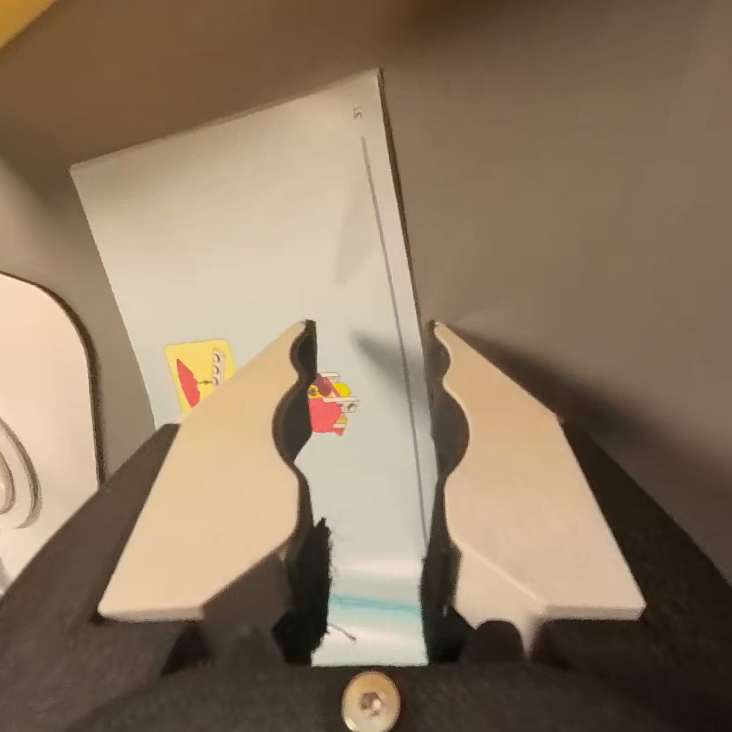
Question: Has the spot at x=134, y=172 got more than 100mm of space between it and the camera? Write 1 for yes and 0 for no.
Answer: 1

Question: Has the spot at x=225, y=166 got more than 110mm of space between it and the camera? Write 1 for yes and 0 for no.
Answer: 1

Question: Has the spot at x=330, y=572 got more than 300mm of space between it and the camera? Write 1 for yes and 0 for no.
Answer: 0

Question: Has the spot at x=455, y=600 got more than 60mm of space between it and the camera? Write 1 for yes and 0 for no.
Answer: 1

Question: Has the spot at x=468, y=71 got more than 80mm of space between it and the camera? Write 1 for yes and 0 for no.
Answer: 1

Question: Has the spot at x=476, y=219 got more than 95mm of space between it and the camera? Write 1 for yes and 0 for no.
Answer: 1

